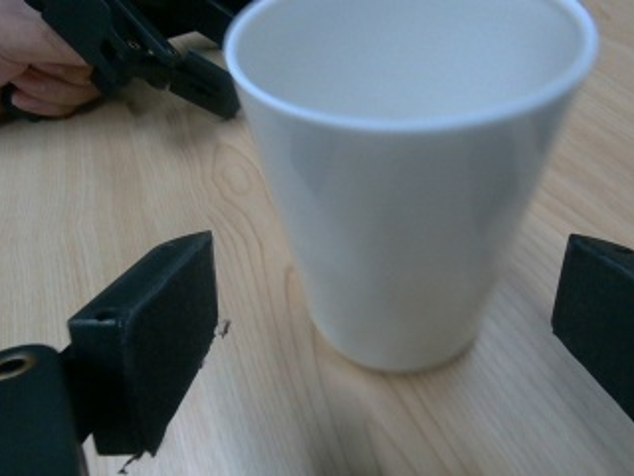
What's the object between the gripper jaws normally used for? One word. Drinking
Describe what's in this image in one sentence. A plain white cup stands on a light wood-grain table between two black gripper jaws, with part of a hand and some black hardware at the upper left.
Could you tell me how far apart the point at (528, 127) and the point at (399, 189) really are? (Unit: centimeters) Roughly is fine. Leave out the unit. 2
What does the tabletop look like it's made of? It looks like wood or a wood-grain laminate.
